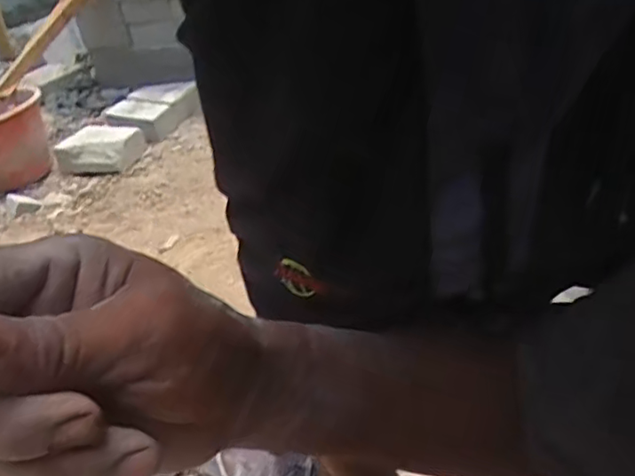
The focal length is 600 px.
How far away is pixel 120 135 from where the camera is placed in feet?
4.910

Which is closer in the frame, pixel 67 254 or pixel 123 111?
pixel 67 254

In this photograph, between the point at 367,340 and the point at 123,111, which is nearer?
the point at 367,340

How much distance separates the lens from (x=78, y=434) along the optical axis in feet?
0.573

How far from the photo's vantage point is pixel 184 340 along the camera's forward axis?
0.194 m

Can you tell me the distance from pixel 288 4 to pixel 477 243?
0.137 m

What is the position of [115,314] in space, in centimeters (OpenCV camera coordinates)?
(-6.3, 2.4, 18.5)

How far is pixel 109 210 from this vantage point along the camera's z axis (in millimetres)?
1367

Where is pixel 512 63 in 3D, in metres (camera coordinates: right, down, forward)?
(0.063, -0.057, 0.196)

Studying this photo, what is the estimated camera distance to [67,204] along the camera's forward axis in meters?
1.368

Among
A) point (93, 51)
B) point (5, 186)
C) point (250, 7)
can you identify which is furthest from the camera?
point (93, 51)

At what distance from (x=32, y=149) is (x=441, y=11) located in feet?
4.730

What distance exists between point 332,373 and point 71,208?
4.066 ft

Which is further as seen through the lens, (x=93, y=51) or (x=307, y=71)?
(x=93, y=51)

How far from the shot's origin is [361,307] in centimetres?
35.3

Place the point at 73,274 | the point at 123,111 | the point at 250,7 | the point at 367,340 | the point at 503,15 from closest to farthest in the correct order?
the point at 503,15 < the point at 73,274 < the point at 250,7 < the point at 367,340 < the point at 123,111

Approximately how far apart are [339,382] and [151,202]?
117.1 cm

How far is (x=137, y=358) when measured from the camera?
0.613 feet

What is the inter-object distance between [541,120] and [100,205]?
1.297 metres

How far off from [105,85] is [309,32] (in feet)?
6.215

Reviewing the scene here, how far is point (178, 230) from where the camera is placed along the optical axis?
4.082ft

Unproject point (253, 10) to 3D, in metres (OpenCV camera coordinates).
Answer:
(-0.026, -0.094, 0.246)

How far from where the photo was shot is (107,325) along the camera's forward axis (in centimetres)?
18.3
